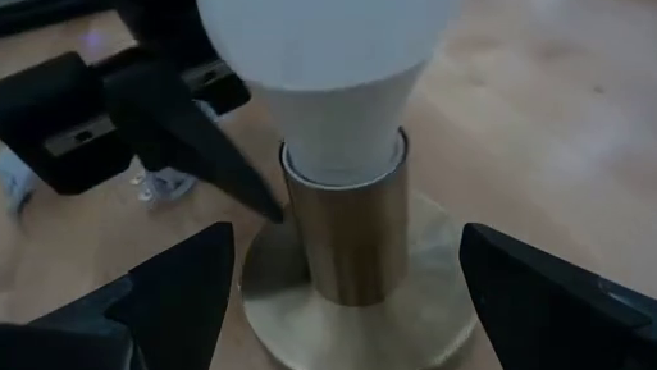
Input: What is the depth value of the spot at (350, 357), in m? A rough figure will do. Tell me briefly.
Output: Relative to the camera, the spot at (350, 357) sits at a depth of 0.16m.
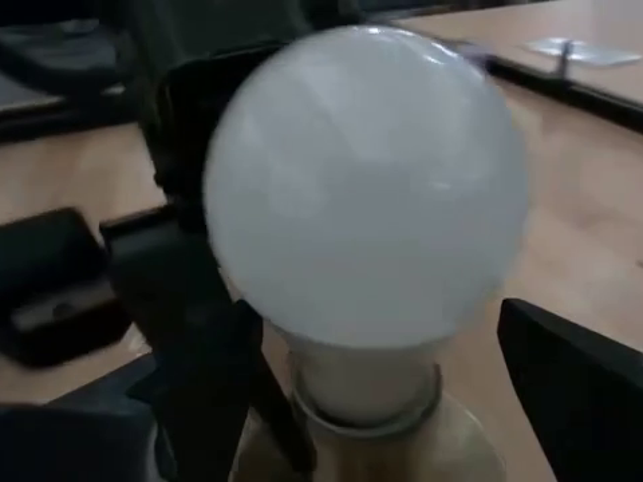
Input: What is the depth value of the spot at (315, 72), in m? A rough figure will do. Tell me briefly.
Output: Relative to the camera, the spot at (315, 72) sits at a depth of 0.07m.
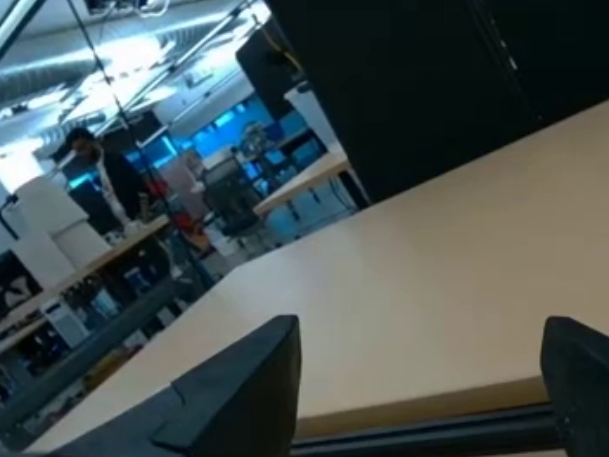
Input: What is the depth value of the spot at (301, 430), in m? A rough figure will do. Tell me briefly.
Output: Relative to the camera, the spot at (301, 430) sits at a depth of 0.58m.
